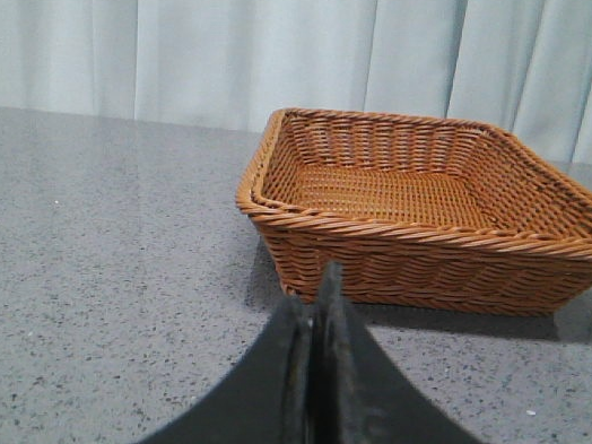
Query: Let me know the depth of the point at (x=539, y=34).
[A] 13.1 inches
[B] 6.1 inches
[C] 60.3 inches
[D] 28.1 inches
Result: D
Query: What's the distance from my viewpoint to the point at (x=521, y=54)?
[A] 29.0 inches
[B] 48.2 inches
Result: A
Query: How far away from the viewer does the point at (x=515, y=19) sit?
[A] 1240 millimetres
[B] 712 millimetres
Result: B
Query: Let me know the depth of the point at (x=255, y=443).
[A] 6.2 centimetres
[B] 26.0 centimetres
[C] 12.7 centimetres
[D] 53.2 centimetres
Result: A
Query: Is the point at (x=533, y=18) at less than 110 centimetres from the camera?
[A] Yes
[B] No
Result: A
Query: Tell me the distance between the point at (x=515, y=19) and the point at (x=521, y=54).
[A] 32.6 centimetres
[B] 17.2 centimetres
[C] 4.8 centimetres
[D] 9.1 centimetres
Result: C
